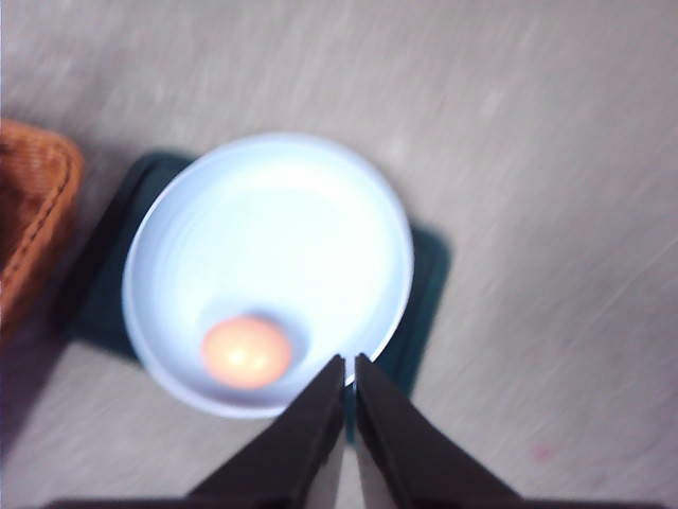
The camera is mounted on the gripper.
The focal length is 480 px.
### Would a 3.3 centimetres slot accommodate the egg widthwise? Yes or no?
No.

